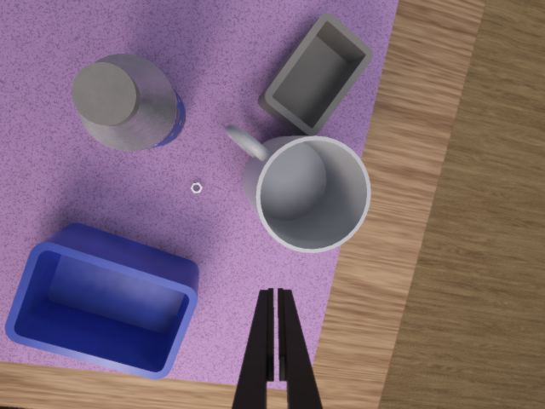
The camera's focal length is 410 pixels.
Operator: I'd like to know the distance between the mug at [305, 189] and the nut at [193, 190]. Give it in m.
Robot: 0.111
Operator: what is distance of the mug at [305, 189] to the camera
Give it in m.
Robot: 0.415
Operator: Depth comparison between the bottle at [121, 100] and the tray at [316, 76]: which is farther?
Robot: tray
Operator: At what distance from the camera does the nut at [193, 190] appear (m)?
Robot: 0.396
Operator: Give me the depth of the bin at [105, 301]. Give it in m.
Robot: 0.402
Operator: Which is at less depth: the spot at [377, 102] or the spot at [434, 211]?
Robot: spot at [377, 102]
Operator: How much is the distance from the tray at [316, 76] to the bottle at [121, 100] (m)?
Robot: 0.240
